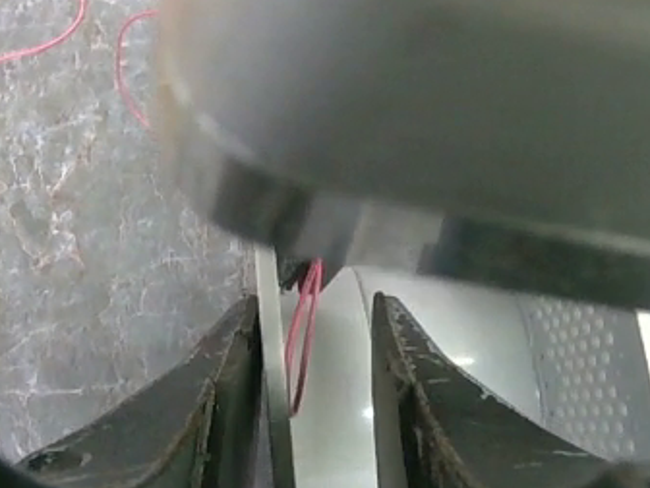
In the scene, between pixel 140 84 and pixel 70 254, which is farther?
pixel 140 84

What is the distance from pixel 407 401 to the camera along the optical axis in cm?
9.8

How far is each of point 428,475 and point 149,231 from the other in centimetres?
29.7

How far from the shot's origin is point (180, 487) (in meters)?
0.070

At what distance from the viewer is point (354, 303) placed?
33.1cm

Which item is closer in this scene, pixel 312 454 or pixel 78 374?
pixel 312 454

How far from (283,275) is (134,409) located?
84 millimetres

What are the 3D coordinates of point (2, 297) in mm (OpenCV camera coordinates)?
(-143, 24, 338)

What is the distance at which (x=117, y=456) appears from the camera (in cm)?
7.7

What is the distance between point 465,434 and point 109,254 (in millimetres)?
288

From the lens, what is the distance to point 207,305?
13.27 inches

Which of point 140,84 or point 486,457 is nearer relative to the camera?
point 486,457

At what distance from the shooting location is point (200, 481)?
7.7cm

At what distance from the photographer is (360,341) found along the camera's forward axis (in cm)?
32.3

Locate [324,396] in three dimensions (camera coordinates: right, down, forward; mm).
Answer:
(0, 62, 313)

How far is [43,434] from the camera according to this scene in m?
0.313
